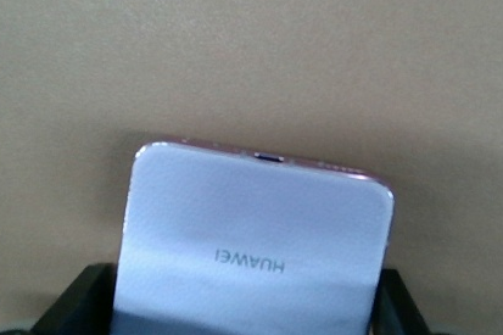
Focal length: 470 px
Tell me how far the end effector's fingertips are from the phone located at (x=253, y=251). 41 millimetres
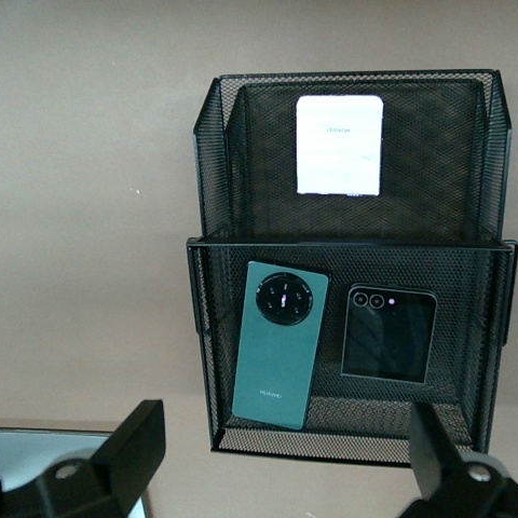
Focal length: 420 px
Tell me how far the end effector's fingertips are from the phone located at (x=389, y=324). 193 millimetres
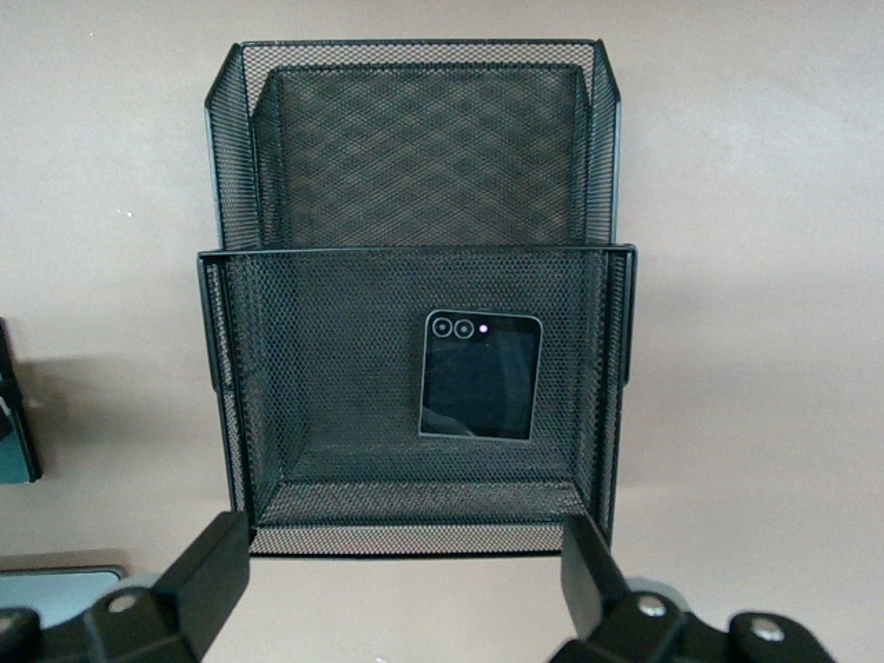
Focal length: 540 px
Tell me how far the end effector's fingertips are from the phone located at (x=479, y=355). 177 millimetres
